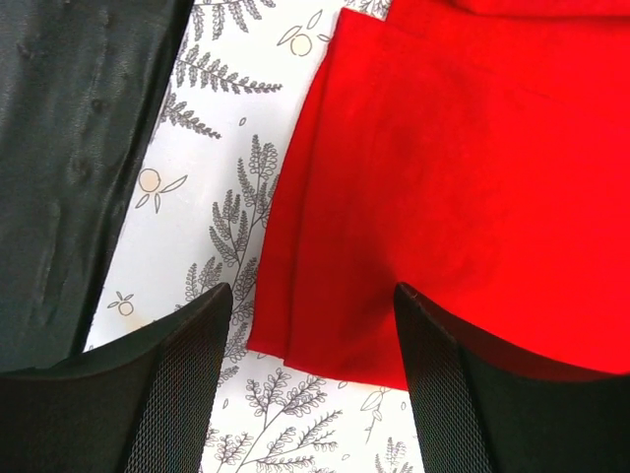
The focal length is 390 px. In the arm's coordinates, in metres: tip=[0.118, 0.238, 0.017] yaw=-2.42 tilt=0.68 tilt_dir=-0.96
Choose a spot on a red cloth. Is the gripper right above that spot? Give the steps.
Red cloth: at (429, 176)
Spot straight below the gripper: (311, 289)
Gap right in the picture ~ 0.045 m
Gap up in the picture ~ 0.043 m
Picture right, in the arm's axes = (cos(yaw), sin(yaw)) = (cos(-2.42), sin(-2.42)) = (-0.751, -0.661)
Picture up, in the arm's axes = (-sin(yaw), cos(yaw)) = (0.661, -0.751)
Move = gap right * picture right + gap up * picture up = 0.045 * (-0.751, -0.661) + 0.043 * (0.661, -0.751) = (-0.005, -0.062) m
New position = tip + move = (0.118, 0.238) + (-0.005, -0.062) = (0.113, 0.176) m
Distance to move = sqrt((-0.005)**2 + (-0.062)**2) = 0.062 m
Lined up (within 0.02 m)? 0.062 >= 0.02, so no
